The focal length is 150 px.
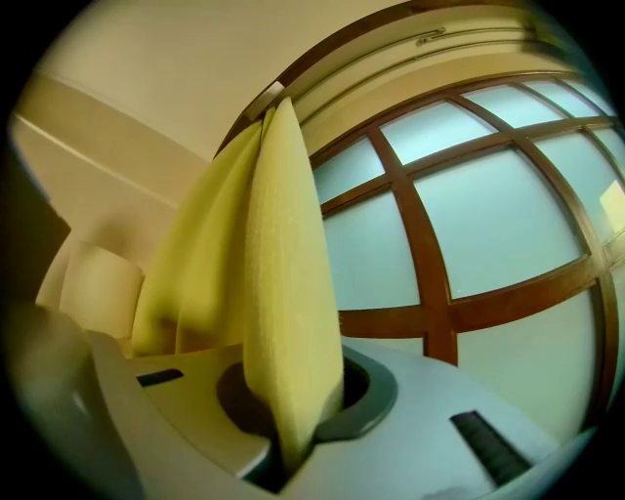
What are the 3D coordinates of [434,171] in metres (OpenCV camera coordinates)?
(0.235, -0.159, 0.217)

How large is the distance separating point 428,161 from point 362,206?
17.4 cm

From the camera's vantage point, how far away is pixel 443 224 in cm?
18.5

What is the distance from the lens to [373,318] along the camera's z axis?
214 mm

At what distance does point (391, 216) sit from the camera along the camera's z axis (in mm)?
256

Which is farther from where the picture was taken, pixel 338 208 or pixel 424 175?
pixel 338 208

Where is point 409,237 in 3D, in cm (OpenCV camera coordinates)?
(16.0, -2.5, 21.9)

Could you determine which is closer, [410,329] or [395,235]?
[410,329]

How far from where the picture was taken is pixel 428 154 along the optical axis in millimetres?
233

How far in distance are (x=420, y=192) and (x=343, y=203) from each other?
0.180 meters

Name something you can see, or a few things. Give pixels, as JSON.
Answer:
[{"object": "fabric", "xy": [288, 321]}, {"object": "pale lampshade", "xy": [99, 288]}]

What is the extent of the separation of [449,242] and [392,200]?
0.136 metres

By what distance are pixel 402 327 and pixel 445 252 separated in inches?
4.98

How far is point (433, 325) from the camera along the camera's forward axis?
15.3 centimetres

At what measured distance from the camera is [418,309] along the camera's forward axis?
175mm

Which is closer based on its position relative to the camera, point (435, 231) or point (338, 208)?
point (435, 231)

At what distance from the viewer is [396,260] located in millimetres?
224

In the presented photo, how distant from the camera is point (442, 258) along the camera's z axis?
0.570ft
